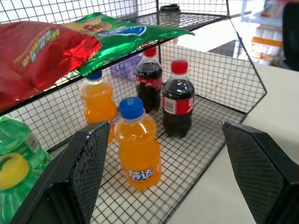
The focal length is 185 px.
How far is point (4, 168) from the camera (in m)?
0.154
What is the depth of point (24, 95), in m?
0.127
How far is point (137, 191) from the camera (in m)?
0.292
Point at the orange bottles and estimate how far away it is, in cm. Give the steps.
Position in the image: (137, 149)
Edges: (118, 147), (156, 140)
Apparent span = sqrt((156 - 118)^2 + (147 - 140)^2) = 39 px
Actual span: about 5.1 cm
Depth = focal length * actual span / apparent span = 185 * 5.1 / 39 = 24.2 cm
